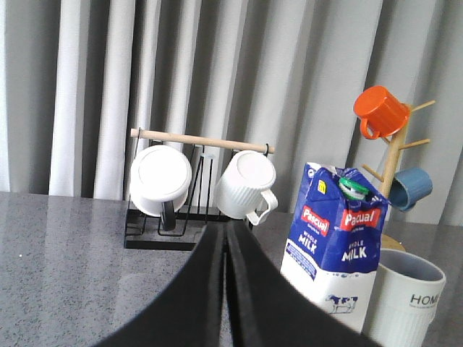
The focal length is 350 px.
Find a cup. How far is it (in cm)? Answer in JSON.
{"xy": [247, 181], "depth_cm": 52.9}
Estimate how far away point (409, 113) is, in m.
0.624
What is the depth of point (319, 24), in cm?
74.5
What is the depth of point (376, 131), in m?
0.639
